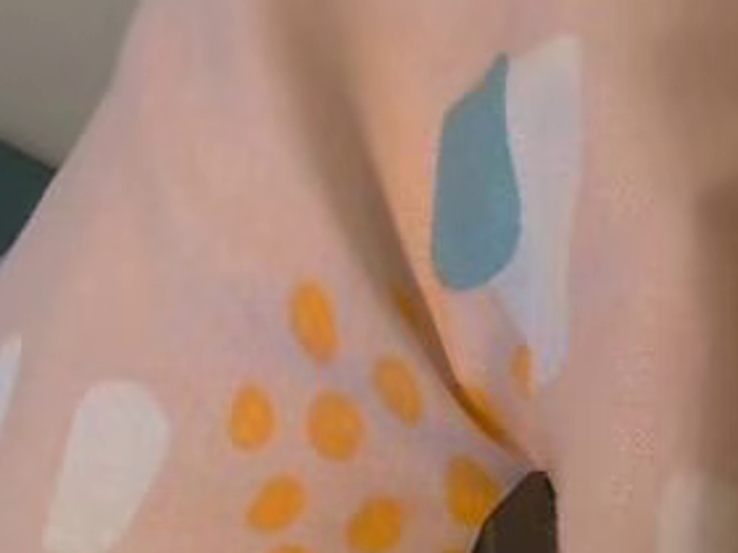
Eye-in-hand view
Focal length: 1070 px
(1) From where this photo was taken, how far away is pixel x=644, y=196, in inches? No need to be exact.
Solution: Approximately 3 inches.
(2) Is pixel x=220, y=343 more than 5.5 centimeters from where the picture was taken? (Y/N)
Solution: Y.
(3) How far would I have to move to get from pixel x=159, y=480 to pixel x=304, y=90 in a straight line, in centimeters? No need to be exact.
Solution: Approximately 5 centimeters.
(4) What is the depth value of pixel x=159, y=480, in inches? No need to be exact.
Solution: Approximately 5 inches.
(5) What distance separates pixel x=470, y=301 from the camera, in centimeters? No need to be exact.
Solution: Approximately 11 centimeters.
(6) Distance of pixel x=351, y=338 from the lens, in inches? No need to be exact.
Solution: Approximately 5 inches.
